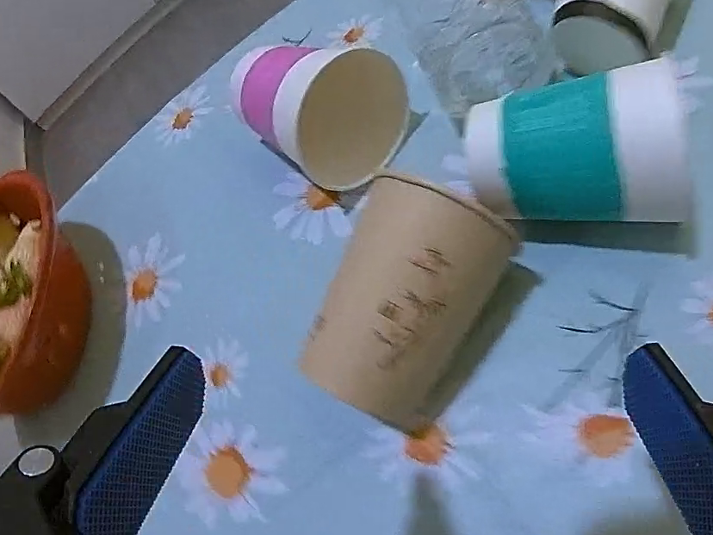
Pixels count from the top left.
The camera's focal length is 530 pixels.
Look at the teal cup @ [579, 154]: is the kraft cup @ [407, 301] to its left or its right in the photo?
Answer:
left
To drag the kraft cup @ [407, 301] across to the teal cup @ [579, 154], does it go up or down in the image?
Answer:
up
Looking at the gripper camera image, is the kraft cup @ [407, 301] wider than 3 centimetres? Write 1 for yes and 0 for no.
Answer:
1
